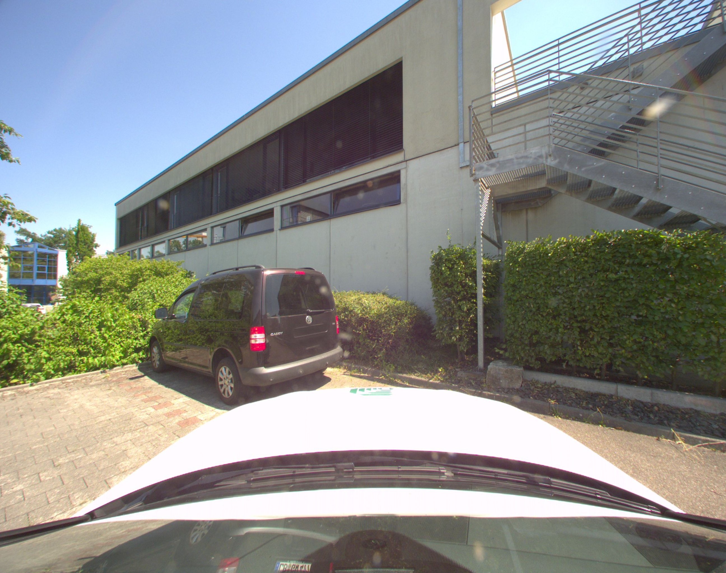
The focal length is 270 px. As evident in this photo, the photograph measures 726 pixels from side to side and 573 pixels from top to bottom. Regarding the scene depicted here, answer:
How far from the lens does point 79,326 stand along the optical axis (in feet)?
17.4

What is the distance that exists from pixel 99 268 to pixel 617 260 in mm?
21050

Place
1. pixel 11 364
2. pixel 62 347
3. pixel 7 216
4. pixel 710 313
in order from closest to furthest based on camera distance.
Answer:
pixel 710 313, pixel 11 364, pixel 62 347, pixel 7 216

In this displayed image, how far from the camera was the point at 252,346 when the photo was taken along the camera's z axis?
332 centimetres

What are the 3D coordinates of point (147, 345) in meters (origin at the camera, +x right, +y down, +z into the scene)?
(-4.96, 1.35, 6.10)

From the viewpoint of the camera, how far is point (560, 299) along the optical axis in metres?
3.62

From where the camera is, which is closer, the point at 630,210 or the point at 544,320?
the point at 544,320

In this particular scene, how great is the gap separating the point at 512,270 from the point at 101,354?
7842 millimetres

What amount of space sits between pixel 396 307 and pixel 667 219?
13.3 feet

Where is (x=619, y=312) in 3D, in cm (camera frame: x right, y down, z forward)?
(308, 34, 333)

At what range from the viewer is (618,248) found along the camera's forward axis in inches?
129

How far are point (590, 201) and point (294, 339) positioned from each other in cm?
500

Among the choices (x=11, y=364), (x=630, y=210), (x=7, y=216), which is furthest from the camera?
(x=7, y=216)

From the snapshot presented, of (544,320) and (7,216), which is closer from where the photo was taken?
(544,320)

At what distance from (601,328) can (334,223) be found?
294 inches

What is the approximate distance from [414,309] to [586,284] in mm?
2819

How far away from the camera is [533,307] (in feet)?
12.5

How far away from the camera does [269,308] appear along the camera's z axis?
11.5 feet

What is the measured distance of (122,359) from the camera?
5454mm

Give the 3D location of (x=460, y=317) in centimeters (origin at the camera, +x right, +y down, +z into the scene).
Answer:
(153, 53, 448)

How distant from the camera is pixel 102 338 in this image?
5.29 meters

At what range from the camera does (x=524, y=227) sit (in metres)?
5.92

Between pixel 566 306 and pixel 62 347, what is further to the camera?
pixel 62 347
